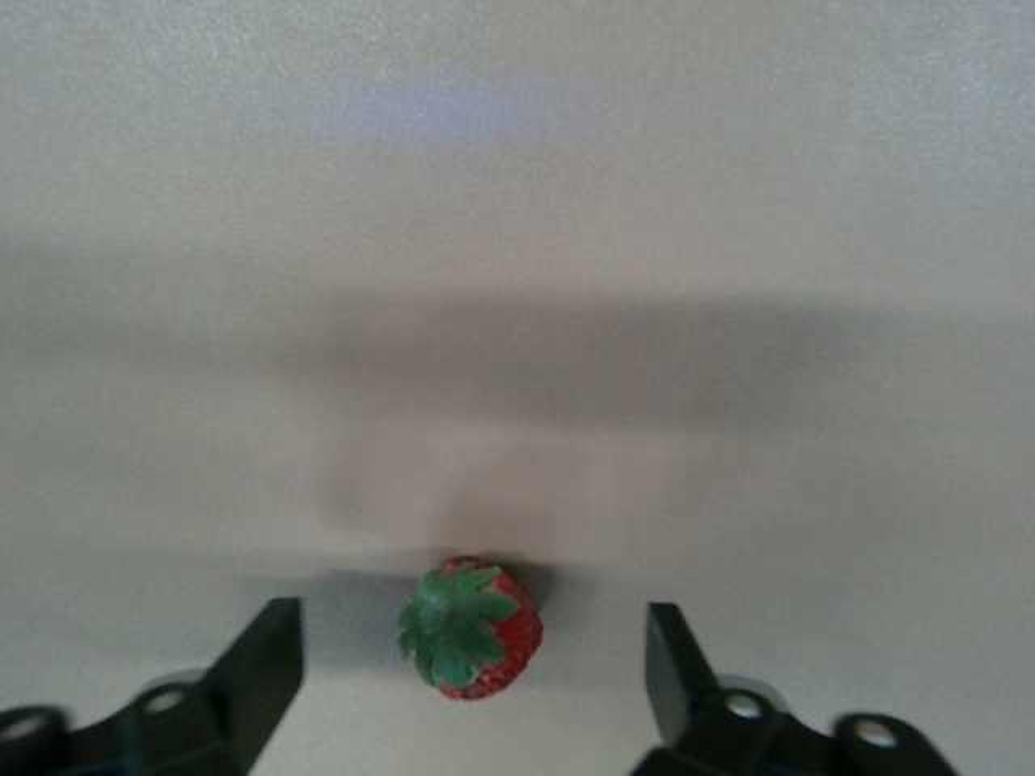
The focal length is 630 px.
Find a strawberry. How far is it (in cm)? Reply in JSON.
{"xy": [469, 626], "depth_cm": 14.3}
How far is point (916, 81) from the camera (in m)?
0.131
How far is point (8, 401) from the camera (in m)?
0.145
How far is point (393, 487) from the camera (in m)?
0.156
